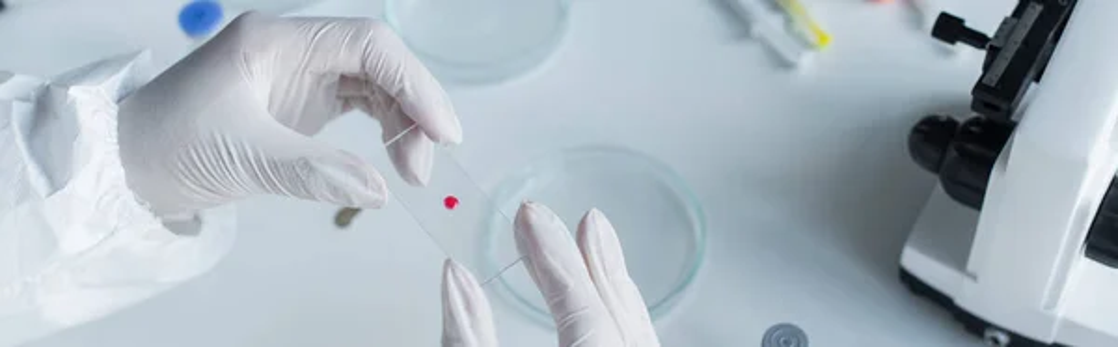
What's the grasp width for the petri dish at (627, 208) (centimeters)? 10.0
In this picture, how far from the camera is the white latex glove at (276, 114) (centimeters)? 77.7
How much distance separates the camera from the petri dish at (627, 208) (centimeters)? 82.3
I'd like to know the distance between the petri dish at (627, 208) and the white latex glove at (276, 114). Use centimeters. 17.0
